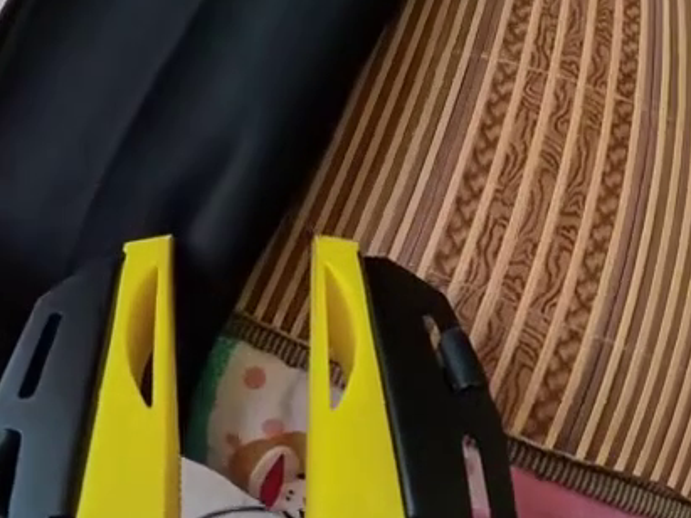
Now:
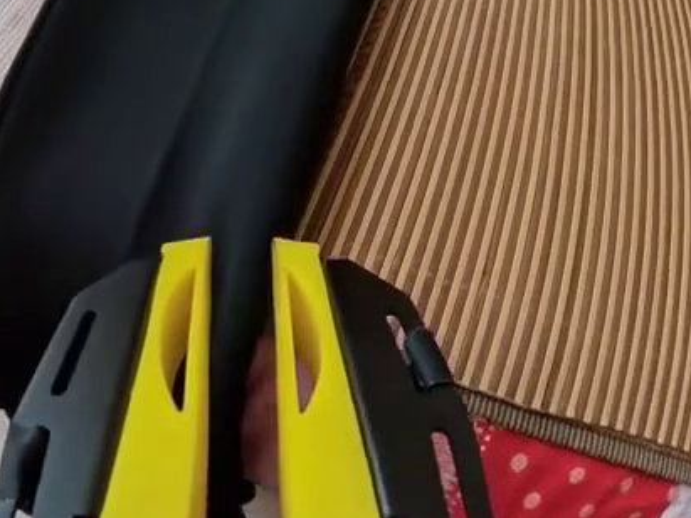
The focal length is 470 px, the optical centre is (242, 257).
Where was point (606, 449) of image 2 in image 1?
out of view
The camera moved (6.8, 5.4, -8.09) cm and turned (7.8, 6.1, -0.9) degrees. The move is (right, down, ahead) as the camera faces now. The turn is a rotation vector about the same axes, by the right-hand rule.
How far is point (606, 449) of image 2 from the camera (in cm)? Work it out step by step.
In image 1: out of view, so can't triangulate
Estimated depth: about 16.0 cm
